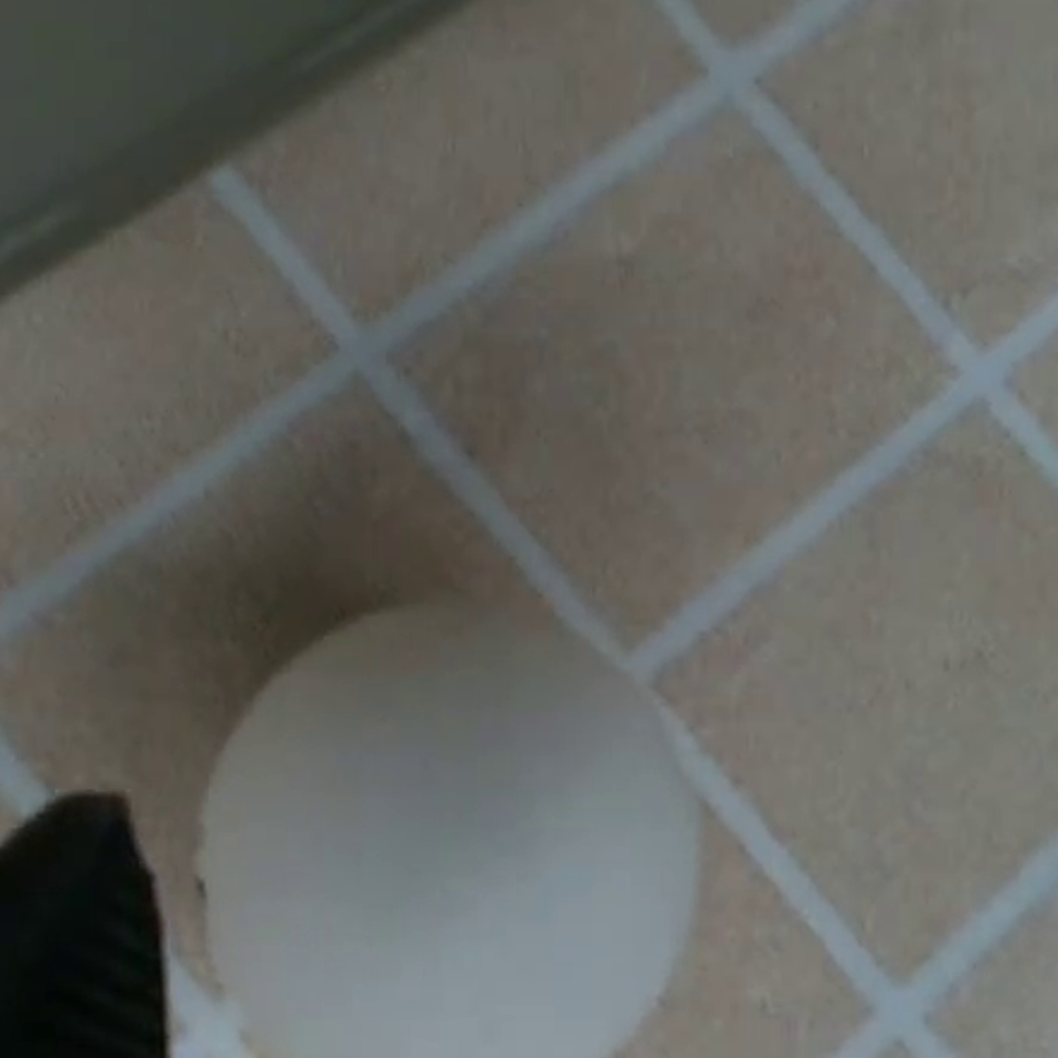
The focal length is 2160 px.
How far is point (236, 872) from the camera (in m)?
0.16
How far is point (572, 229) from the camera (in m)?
0.21
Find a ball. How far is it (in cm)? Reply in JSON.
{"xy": [454, 814], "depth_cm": 16.1}
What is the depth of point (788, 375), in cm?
21.4
